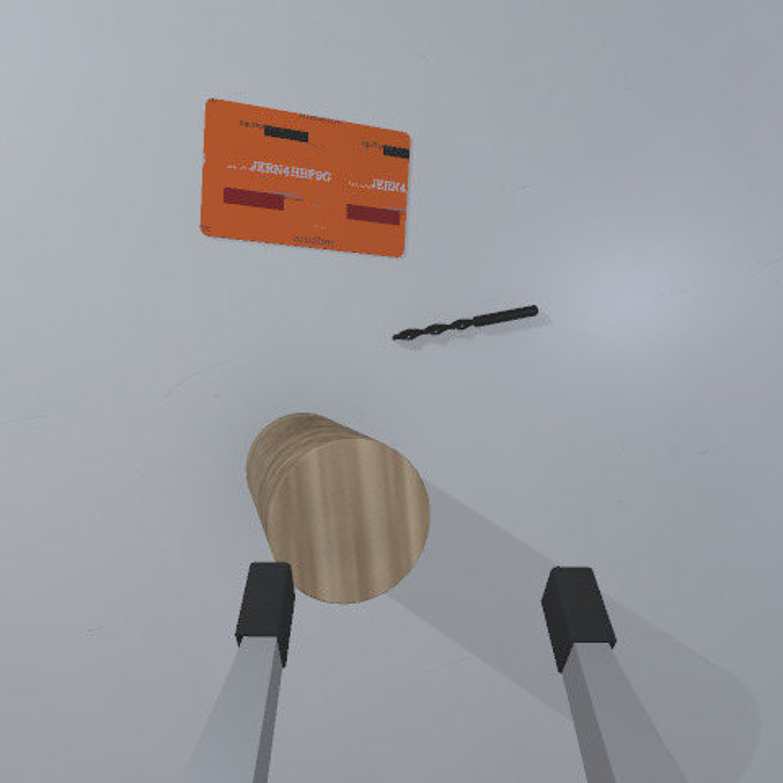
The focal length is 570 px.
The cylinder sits 160 millimeters from the camera.
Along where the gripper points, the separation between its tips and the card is 161 millimeters.
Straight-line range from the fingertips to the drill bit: 148 millimeters.
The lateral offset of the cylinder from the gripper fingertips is 21 millimeters to the left.
